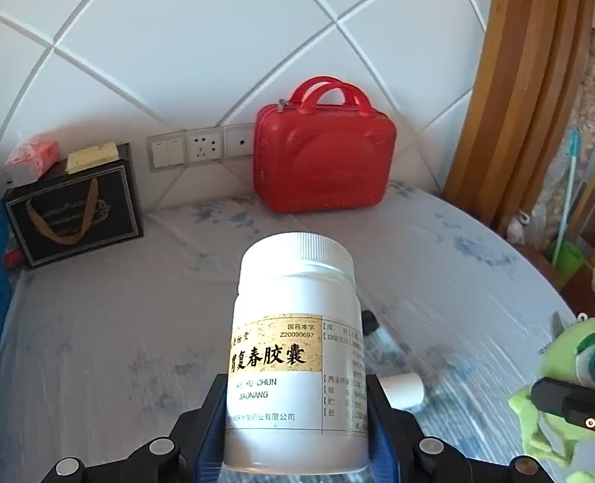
which farther the surface at 563,190 or the surface at 474,392 = The surface at 563,190
the surface at 245,373 depth from viewpoint = 8.8 centimetres
range to the surface at 262,190 = 70.4 centimetres
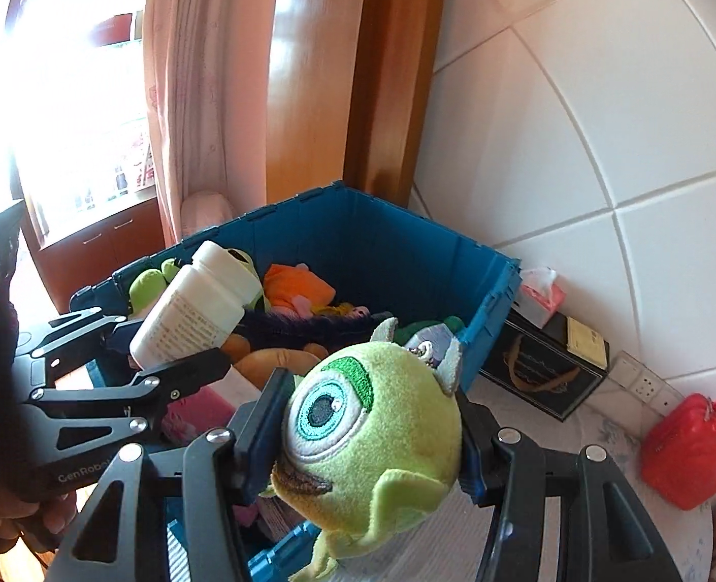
which farther the surface at 218,47 or the surface at 250,353 = The surface at 218,47
the surface at 618,324 depth from viewpoint = 50.2 centimetres
range to the surface at 604,332 = 53.2 centimetres
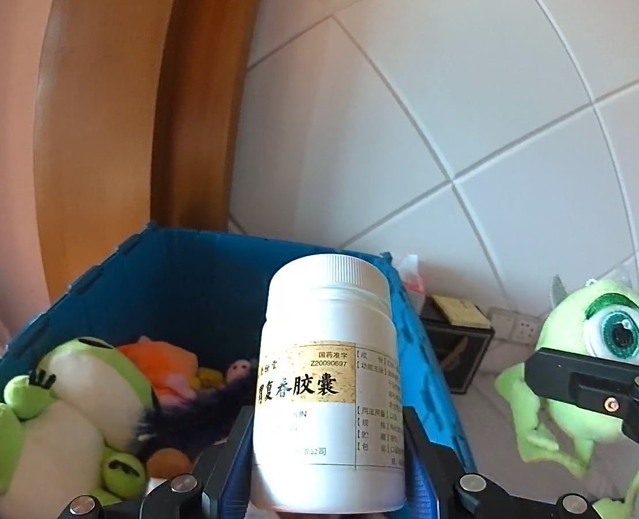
which farther the surface at 304,365 or the surface at 314,218 = The surface at 314,218
the surface at 362,441 depth from viewpoint = 7.8 centimetres
range to the surface at 407,85 = 62.1 centimetres
